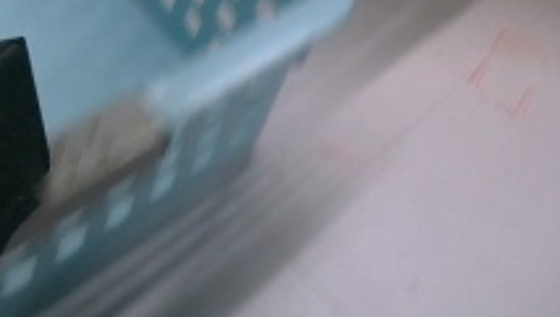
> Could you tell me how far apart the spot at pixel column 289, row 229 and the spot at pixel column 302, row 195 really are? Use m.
My estimate is 0.014 metres.
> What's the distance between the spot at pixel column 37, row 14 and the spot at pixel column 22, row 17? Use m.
Around 0.006 metres, point to point.
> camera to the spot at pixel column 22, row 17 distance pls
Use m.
Close to 0.209 metres.
